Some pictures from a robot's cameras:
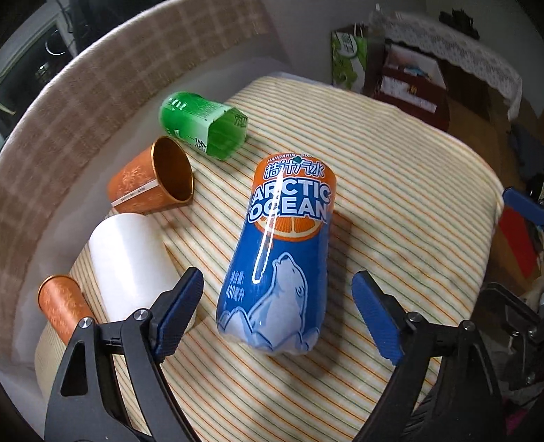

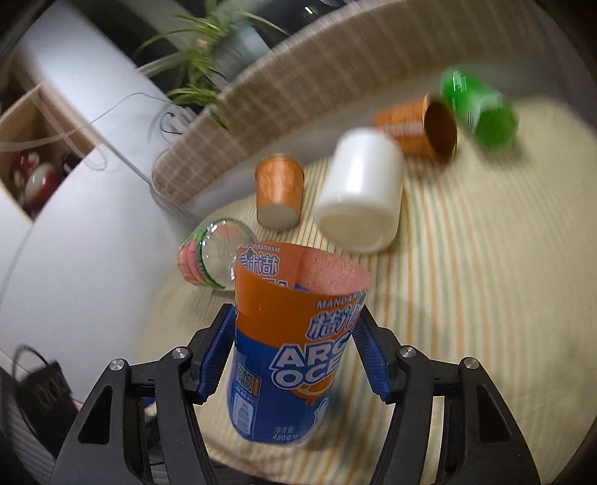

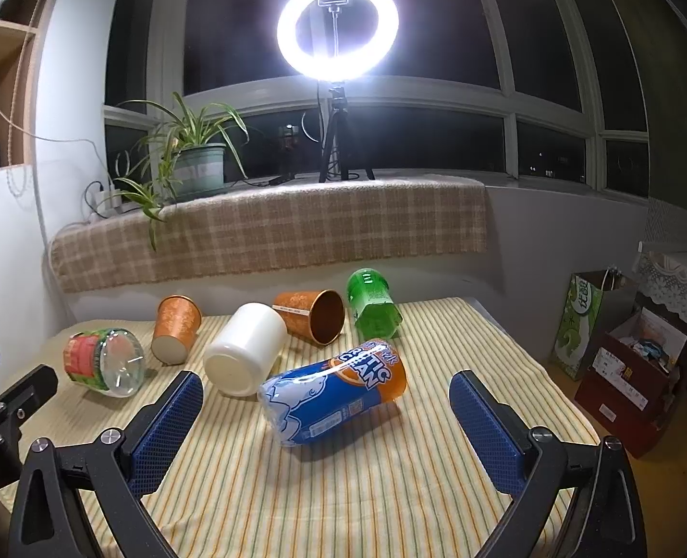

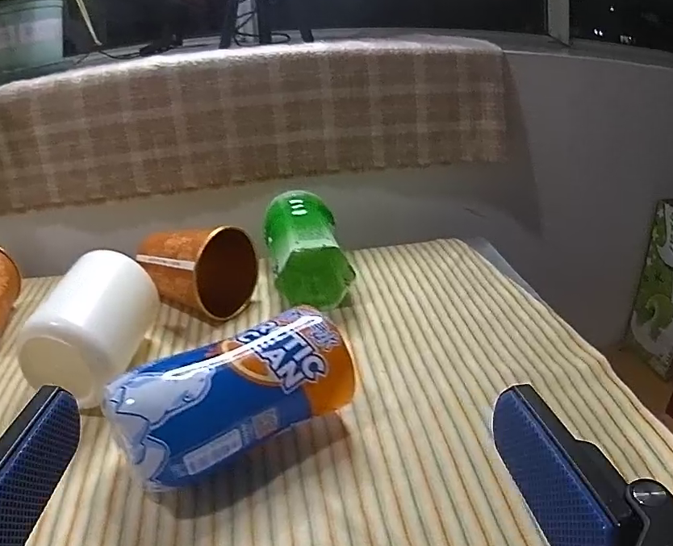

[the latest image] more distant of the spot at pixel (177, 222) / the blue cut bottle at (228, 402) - The spot at pixel (177, 222).
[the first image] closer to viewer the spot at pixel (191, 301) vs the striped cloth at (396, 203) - The spot at pixel (191, 301).
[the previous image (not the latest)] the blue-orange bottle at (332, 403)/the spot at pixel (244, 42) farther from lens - The spot at pixel (244, 42).
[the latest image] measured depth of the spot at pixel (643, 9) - 48.8 inches.
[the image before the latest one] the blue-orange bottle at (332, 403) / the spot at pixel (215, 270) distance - 14.0 inches.
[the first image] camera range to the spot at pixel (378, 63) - 18.7 inches.
